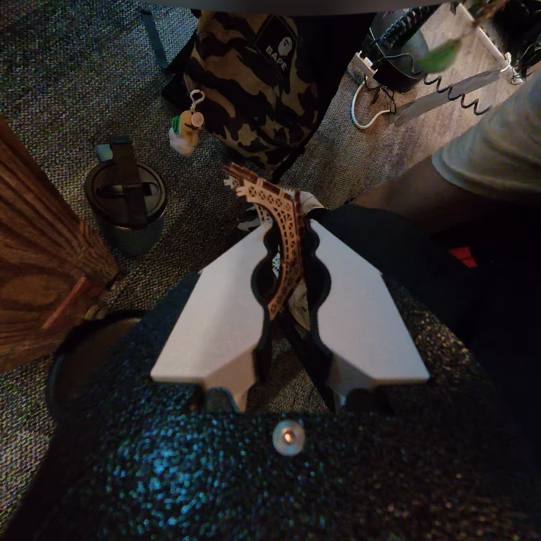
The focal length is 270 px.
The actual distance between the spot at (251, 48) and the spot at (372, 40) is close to eighty-five centimetres.
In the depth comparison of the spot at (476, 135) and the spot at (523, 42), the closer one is the spot at (476, 135).
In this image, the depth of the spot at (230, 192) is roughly seventy-four centimetres.
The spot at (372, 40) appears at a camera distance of ninety-five centimetres.
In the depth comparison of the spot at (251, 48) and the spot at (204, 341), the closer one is the spot at (204, 341).
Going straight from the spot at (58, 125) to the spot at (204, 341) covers seventy-seven centimetres.
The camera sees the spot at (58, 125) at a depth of sixty-one centimetres.
